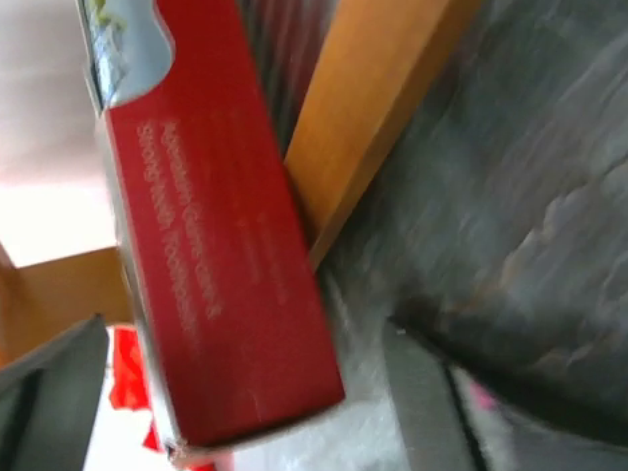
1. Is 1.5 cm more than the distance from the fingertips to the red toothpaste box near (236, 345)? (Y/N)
N
